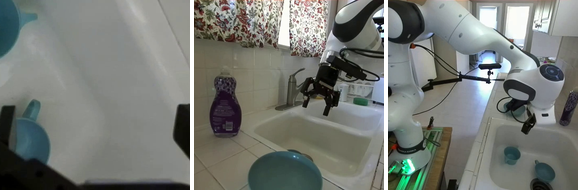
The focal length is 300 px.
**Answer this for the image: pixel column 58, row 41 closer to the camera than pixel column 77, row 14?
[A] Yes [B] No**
B

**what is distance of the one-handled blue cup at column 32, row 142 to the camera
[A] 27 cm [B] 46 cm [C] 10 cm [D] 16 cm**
B

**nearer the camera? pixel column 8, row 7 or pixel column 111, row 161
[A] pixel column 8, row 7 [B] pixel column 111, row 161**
A

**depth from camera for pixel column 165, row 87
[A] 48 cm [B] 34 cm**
B

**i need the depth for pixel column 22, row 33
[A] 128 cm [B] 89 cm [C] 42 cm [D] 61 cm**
C

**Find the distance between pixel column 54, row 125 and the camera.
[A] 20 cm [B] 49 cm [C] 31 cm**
B

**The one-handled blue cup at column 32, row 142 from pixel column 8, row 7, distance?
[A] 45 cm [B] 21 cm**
B

